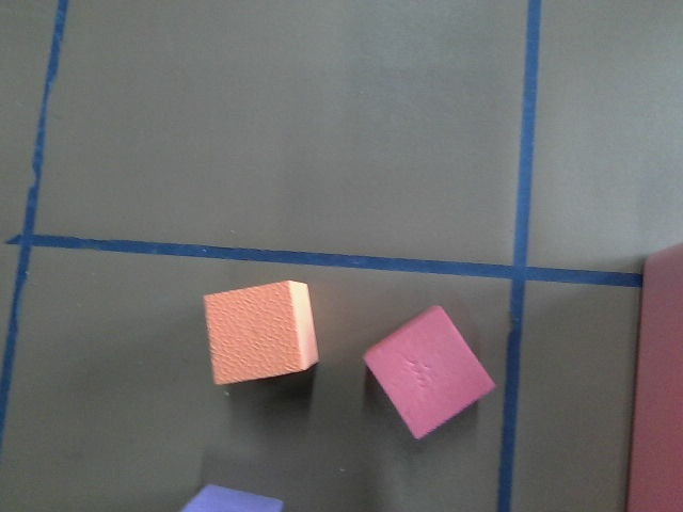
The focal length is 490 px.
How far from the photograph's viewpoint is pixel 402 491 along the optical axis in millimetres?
364

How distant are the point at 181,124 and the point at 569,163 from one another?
1.012 ft

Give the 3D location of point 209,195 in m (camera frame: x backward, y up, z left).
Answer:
(-0.399, 0.047, 0.108)

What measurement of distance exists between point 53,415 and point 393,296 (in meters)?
0.289

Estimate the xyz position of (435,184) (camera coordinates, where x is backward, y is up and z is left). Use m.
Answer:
(-0.382, 0.054, -0.072)

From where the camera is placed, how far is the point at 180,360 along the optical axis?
15.34 inches

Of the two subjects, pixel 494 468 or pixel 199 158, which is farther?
pixel 199 158

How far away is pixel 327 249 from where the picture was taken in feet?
1.265

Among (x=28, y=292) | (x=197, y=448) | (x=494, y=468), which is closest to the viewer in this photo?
(x=494, y=468)

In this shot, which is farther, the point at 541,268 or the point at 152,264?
the point at 152,264

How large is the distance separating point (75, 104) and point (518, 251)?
15.11 inches

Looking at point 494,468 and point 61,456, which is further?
point 61,456

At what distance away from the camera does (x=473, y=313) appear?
370 millimetres

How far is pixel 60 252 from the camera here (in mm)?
408

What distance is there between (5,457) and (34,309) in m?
0.120

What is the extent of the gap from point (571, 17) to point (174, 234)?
14.04 inches

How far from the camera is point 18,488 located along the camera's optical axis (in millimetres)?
393

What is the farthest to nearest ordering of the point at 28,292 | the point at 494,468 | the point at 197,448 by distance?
the point at 28,292, the point at 197,448, the point at 494,468

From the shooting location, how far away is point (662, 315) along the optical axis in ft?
1.065

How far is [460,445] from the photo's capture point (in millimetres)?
363

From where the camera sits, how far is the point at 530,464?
0.357m

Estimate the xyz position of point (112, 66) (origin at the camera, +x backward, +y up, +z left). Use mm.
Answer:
(-419, 160, 196)

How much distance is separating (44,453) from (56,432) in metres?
0.019
